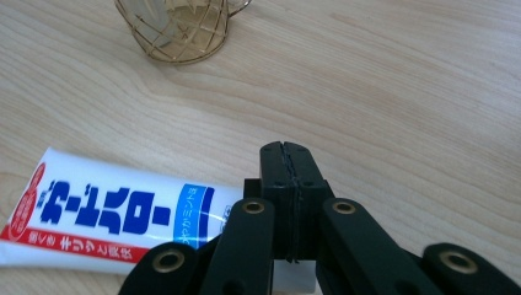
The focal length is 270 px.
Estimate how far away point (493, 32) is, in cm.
19.6
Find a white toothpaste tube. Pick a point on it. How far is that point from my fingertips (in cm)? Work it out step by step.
Where the fingertips would meet: at (281, 162), depth ~ 11.2 cm
White toothpaste tube: at (100, 210), depth ~ 12.4 cm
Ahead = object depth - fingertip depth = 12.4 - 11.2 = 1.2 cm
Right of the fingertips ~ -8.3 cm
Down from the fingertips ~ 2.3 cm
Straight-line distance = sqrt(ahead**2 + right**2 + down**2) = sqrt(1.2**2 + (-8.3)**2 + 2.3**2) = 8.7 cm
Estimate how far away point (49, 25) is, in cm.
22.1
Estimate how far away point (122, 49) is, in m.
0.203
